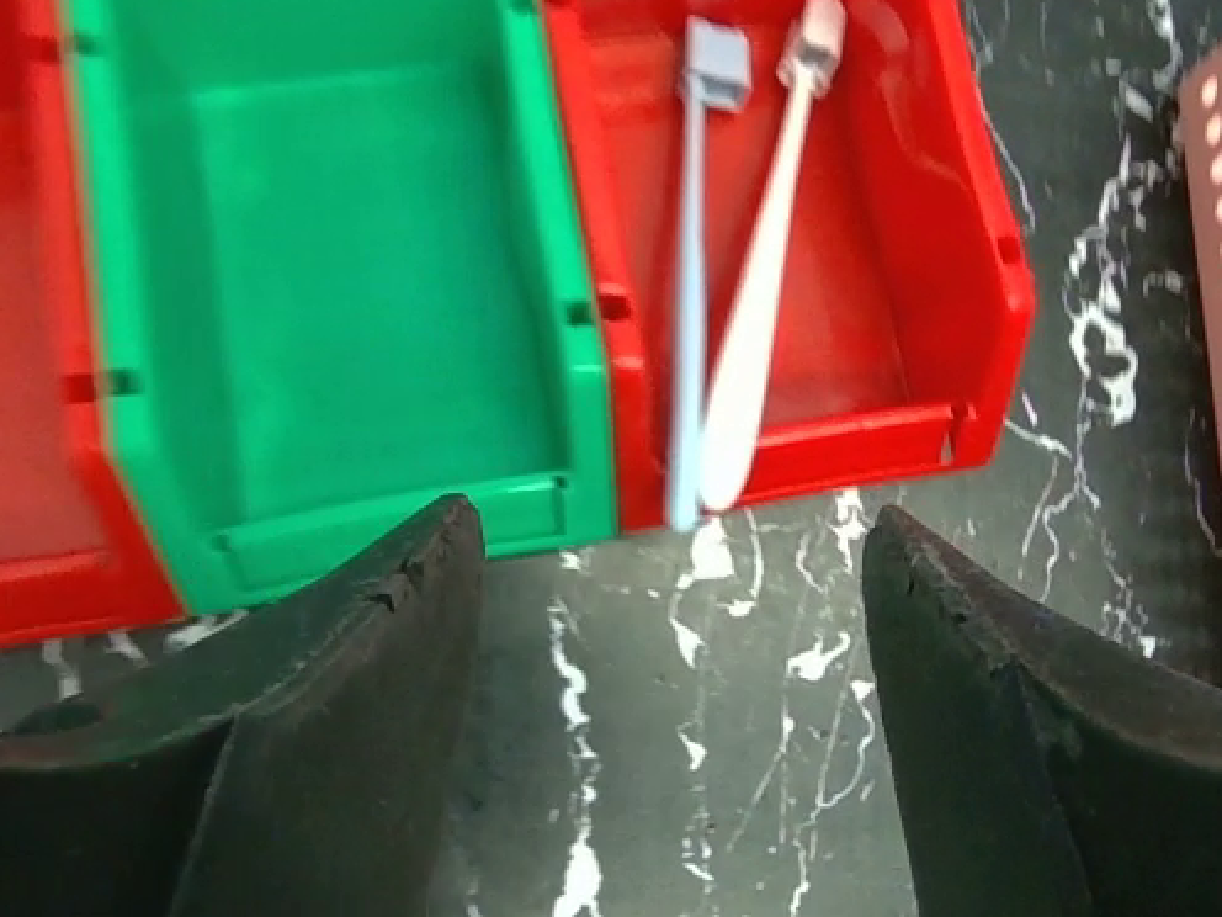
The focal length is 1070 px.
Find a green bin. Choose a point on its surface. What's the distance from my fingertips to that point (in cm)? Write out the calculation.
Where the fingertips would meet: at (668, 524), depth ≈ 14.9 cm
Green bin: at (353, 343), depth ≈ 34.0 cm
Ahead = object depth - fingertip depth = 34.0 - 14.9 = 19.1 cm
Right of the fingertips ≈ -10.3 cm
Down from the fingertips ≈ -3.5 cm
Distance = sqrt(ahead^2 + right^2 + down^2) = sqrt(19.1^2 + (-10.3)^2 + (-3.5)^2) = 22.0 cm
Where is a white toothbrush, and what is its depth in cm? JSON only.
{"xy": [809, 60], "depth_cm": 36.2}
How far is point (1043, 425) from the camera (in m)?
0.373
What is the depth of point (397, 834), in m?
0.105
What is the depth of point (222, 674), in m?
0.084
